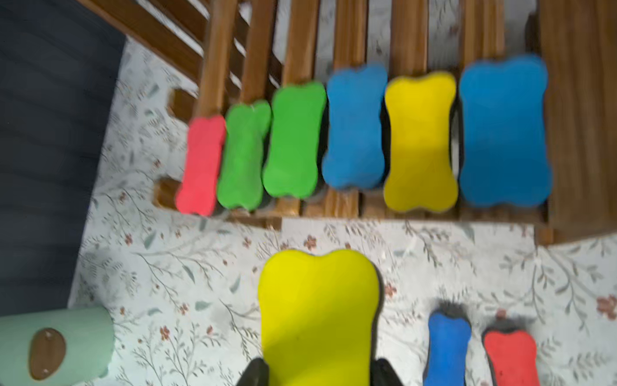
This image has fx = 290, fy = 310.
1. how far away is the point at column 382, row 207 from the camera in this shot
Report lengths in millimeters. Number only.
188
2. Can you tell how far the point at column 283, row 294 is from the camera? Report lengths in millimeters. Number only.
91
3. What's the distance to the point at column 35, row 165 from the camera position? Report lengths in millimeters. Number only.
534
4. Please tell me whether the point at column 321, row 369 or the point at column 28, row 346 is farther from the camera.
point at column 28, row 346
